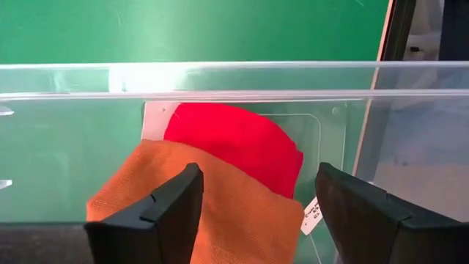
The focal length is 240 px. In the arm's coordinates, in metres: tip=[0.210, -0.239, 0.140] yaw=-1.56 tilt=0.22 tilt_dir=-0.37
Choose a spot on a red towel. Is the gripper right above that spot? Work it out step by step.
Red towel: pixel (238, 143)
Going straight down, the gripper lands at: (239, 141)
Error right in the image ≈ -0.001 m
Error up in the image ≈ -0.001 m
Image right, in the arm's axes = (cos(yaw), sin(yaw)) = (cos(-1.56), sin(-1.56)) = (0.011, -1.000)
Image up, in the arm's axes = (-sin(yaw), cos(yaw)) = (1.000, 0.011)
Move = error right × image right + error up × image up = -0.001 × (0.011, -1.000) + (-0.001) × (1.000, 0.011) = (-0.001, 0.001) m
Target = tip + move = (0.210, -0.239) + (-0.001, 0.001) = (0.209, -0.238) m
Distance to move = √((-0.001)² + 0.001²) = 0.001 m
Lined up (within 0.02 m)? 0.001 < 0.02, so yes
